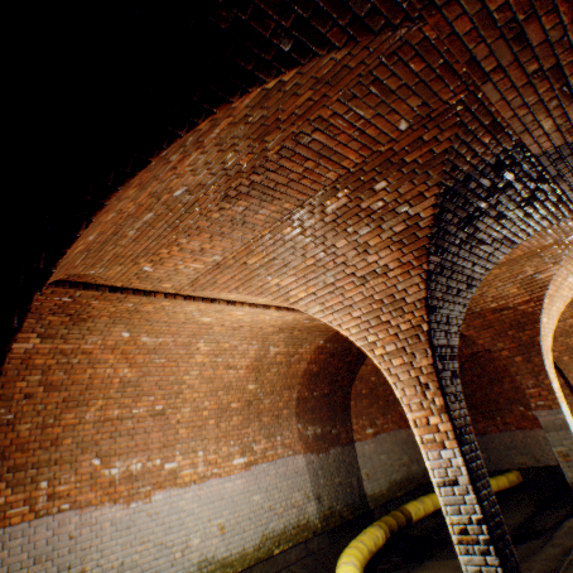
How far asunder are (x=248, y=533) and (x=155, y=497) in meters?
2.16

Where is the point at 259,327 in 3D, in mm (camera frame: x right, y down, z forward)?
(-563, 795, 7987)

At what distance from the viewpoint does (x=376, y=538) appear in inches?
338

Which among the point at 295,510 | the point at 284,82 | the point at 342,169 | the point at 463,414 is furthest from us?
the point at 295,510

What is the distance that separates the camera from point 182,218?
3804 millimetres

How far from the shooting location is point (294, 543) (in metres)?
8.72

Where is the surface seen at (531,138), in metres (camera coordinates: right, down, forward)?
(2.19, -1.34, 3.77)

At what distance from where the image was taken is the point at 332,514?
983 centimetres

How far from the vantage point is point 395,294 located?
484 centimetres

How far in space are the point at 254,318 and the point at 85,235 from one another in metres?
4.83

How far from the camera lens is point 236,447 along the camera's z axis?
850 cm

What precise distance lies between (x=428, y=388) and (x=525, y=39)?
3.56m

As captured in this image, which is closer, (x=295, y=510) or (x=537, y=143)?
(x=537, y=143)

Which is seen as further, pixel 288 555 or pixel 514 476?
pixel 514 476

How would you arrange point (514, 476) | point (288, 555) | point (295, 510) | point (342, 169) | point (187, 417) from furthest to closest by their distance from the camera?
point (514, 476), point (295, 510), point (288, 555), point (187, 417), point (342, 169)

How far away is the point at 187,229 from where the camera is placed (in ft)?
13.3

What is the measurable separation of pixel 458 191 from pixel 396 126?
3.96 ft

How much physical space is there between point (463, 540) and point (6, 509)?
578 cm

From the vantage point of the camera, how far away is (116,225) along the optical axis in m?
3.00

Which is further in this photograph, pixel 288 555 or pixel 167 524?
pixel 288 555

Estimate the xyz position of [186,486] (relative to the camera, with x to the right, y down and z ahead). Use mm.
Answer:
(-1860, 3643, 7405)

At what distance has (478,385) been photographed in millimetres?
14499

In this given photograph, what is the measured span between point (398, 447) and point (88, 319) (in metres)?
10.5
